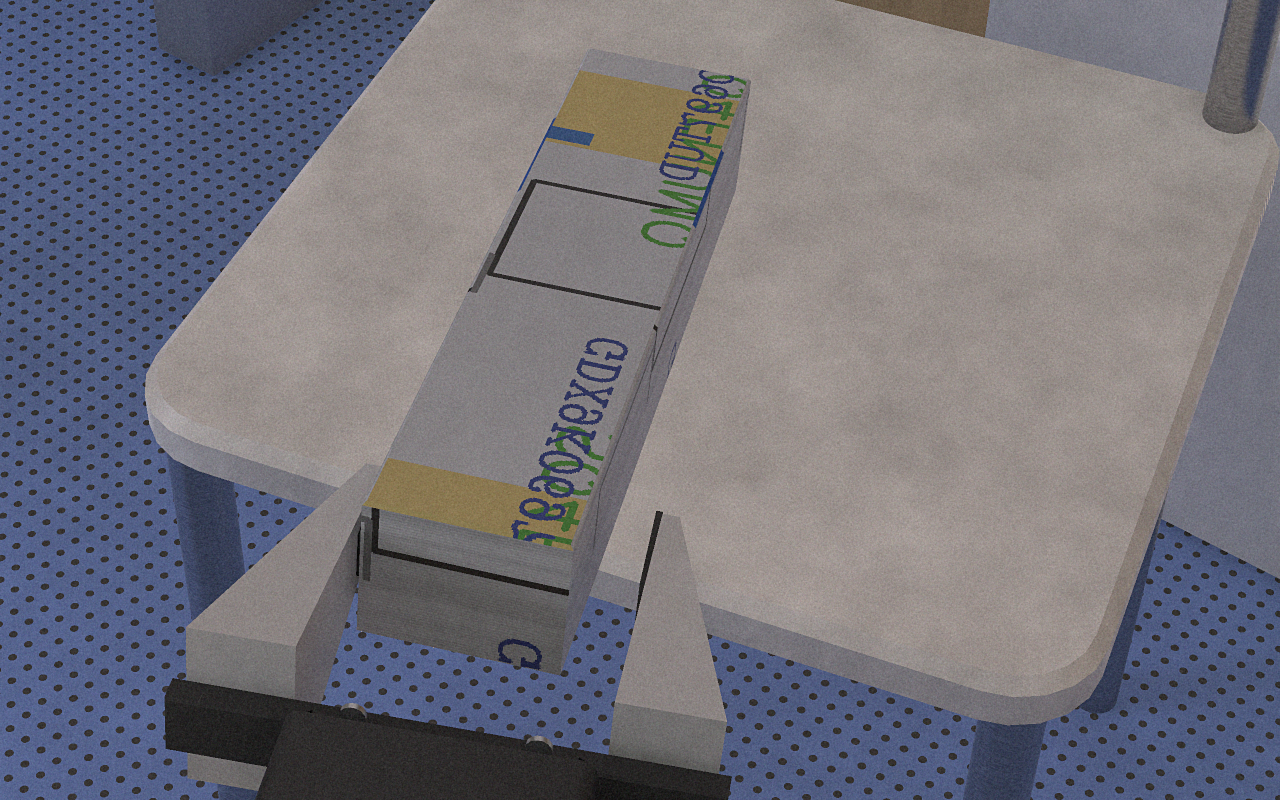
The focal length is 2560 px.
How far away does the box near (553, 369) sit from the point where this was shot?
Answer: approx. 53.7 cm
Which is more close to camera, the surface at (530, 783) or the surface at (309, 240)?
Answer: the surface at (530, 783)
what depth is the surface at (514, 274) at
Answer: approx. 56.3 cm
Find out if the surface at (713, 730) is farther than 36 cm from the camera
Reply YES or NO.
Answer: YES
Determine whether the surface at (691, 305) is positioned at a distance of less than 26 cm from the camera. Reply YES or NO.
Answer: NO
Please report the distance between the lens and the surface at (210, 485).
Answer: approx. 114.7 cm
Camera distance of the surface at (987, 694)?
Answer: approx. 102.4 cm
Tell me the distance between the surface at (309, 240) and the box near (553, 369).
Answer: approx. 68.1 cm
